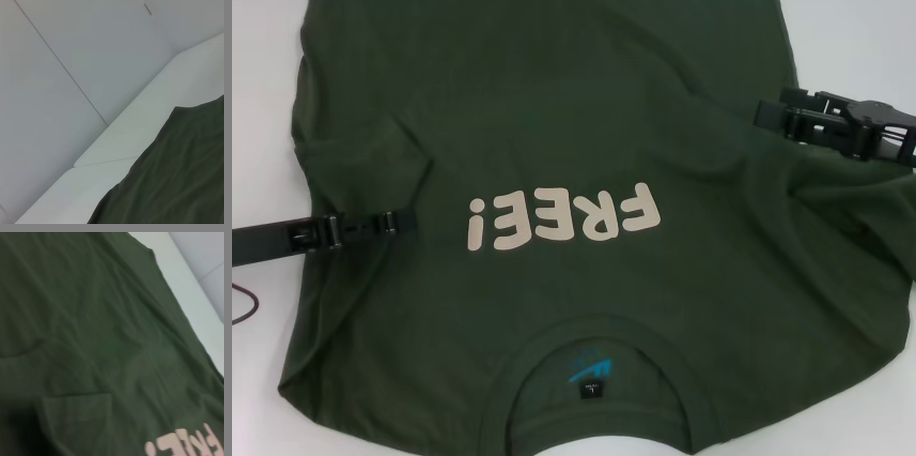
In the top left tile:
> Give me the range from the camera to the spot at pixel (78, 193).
Around 787mm
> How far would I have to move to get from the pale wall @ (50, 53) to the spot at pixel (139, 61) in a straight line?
Around 327mm
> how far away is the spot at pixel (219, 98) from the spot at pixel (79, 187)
Around 355mm
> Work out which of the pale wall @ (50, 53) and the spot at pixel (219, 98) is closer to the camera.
The spot at pixel (219, 98)
